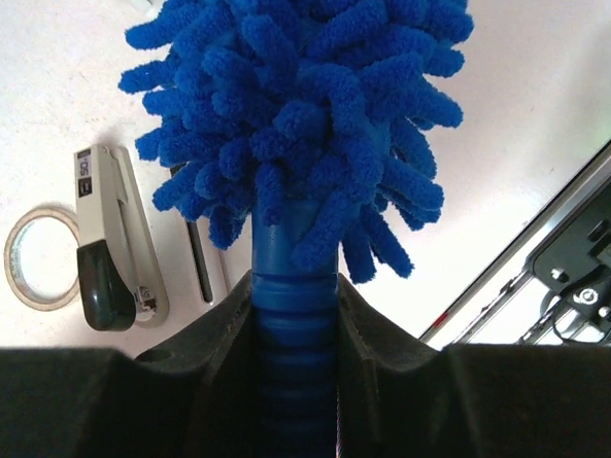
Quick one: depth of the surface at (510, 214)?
11 inches
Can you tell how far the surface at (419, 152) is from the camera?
4 inches
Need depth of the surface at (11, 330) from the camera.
15 inches
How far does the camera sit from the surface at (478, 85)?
11 inches
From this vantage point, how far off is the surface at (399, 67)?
4 inches
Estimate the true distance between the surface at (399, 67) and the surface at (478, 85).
8 inches
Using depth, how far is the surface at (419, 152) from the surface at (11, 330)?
16 inches
